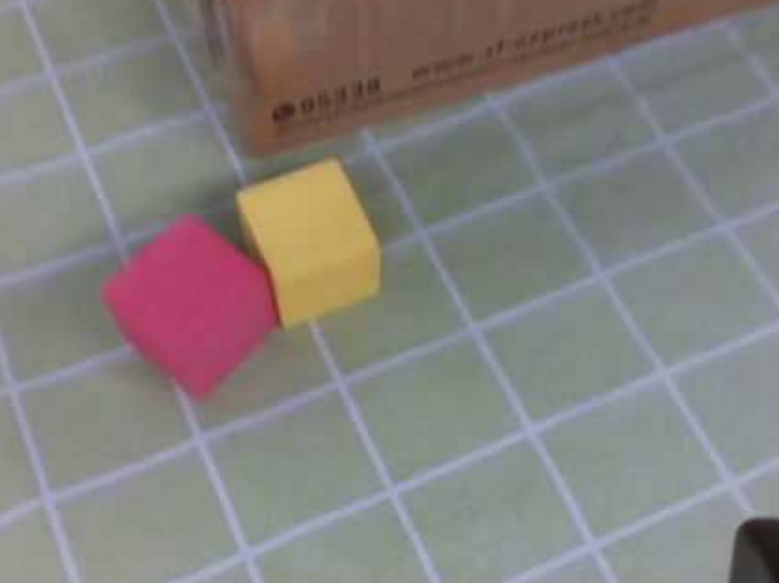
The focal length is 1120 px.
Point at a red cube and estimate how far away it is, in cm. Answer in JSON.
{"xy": [190, 301], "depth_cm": 34.3}
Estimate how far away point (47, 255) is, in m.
0.39
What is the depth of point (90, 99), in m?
0.43
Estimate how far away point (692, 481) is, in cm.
35.5
